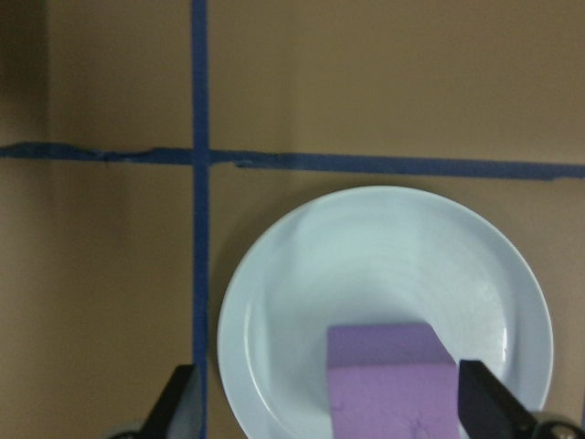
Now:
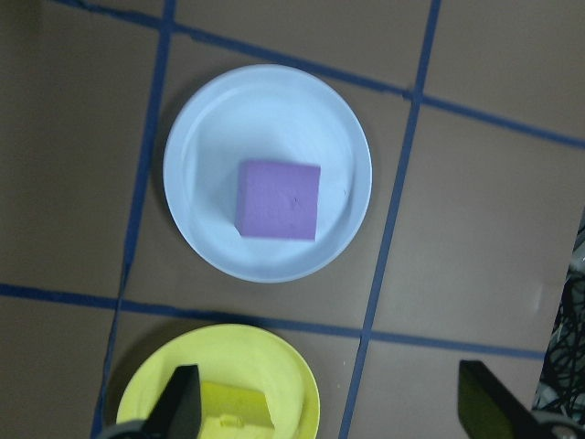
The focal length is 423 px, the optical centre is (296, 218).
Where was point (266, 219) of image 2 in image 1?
out of view
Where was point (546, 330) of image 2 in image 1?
out of view
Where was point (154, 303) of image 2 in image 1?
out of view
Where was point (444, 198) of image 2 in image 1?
out of view
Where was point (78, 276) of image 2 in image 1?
out of view
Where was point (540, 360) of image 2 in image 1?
out of view
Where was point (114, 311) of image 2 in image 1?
out of view
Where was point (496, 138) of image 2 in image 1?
out of view
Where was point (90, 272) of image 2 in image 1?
out of view
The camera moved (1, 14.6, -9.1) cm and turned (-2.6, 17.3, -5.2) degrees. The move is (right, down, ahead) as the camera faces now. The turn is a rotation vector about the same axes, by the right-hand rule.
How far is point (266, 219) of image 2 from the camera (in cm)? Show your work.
In image 1: out of view, so can't triangulate
Estimated depth ≈ 35.0 cm
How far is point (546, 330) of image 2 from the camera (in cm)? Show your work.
In image 1: out of view, so can't triangulate
Estimated depth ≈ 50.8 cm
